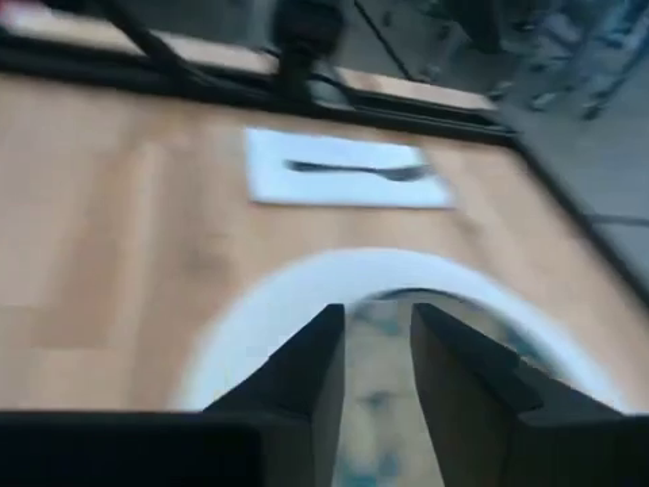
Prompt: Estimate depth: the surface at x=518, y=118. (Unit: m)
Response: 2.98 metres.

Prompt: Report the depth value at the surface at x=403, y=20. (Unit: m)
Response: 3.68 metres.

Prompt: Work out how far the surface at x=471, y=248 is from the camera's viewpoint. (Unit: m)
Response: 0.48 metres.

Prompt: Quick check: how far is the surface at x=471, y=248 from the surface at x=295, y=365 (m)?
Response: 0.44 metres.

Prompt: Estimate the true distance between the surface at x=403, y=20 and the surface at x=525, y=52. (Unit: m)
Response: 1.07 metres.

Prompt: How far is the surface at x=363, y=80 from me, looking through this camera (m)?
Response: 0.71 metres.

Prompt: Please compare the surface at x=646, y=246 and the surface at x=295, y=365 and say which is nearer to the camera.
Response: The surface at x=295, y=365.

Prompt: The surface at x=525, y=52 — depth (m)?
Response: 3.15 metres.

